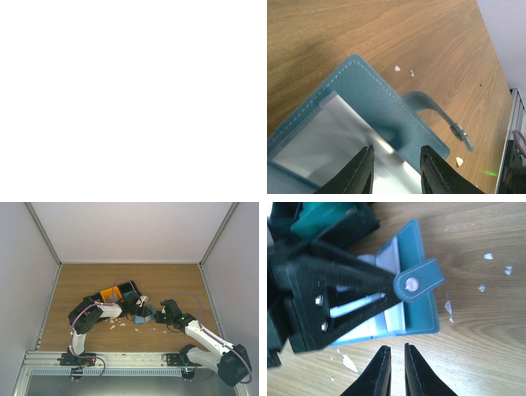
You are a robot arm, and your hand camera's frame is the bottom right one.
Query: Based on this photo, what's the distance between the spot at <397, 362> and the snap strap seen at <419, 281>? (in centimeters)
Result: 12.0 centimeters
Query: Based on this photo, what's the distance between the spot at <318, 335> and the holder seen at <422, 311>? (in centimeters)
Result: 8.2 centimeters
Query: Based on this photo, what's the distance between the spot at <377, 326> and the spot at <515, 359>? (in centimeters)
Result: 13.4 centimeters
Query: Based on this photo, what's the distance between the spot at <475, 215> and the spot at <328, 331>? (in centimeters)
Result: 17.3 centimeters
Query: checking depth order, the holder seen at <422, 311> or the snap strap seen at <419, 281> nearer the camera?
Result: The snap strap
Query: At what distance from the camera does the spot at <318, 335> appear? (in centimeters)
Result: 10.9 centimeters
